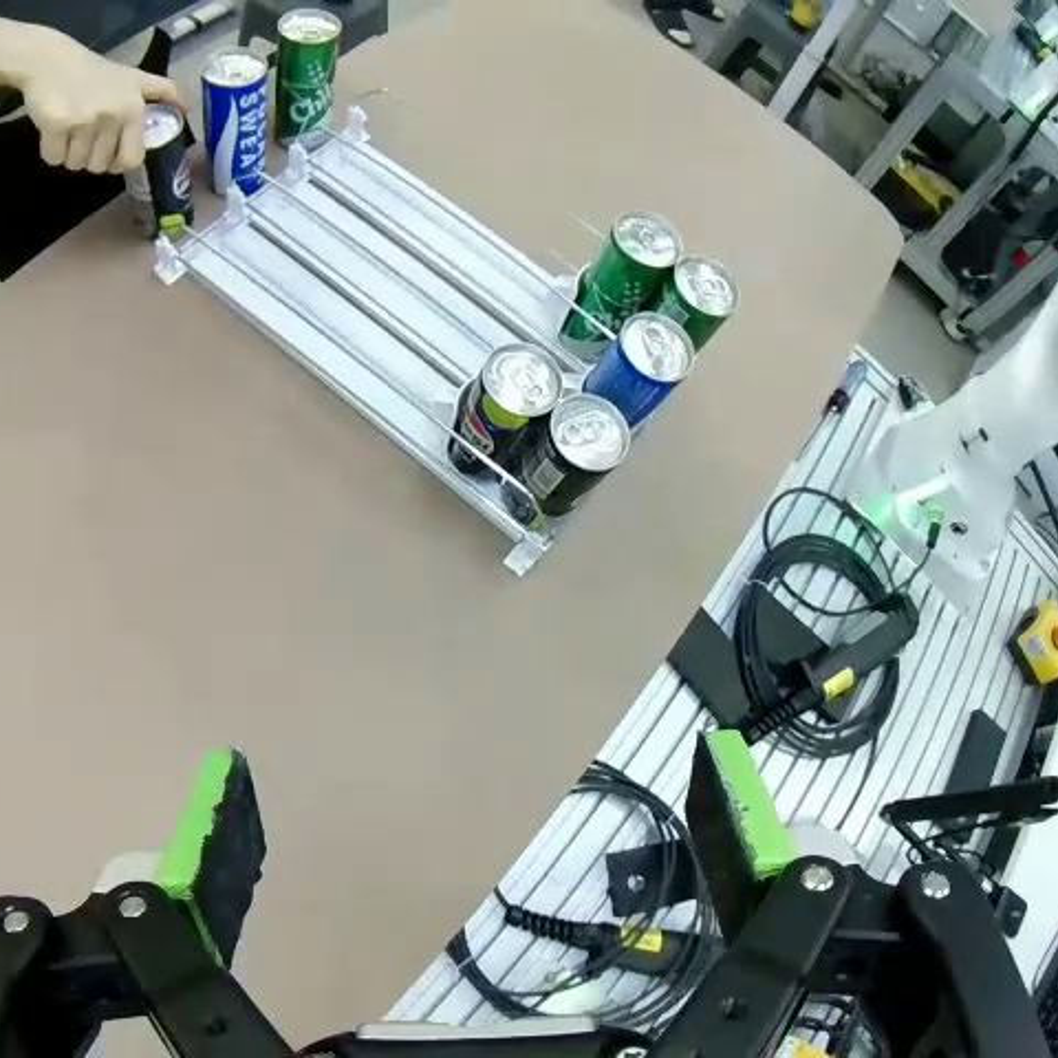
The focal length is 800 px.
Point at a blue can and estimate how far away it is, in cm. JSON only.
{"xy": [651, 358], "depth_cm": 48.0}
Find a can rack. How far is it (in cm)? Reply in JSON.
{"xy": [386, 287], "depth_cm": 62.7}
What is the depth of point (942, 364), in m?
1.962
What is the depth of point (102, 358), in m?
0.570
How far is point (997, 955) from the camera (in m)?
0.070
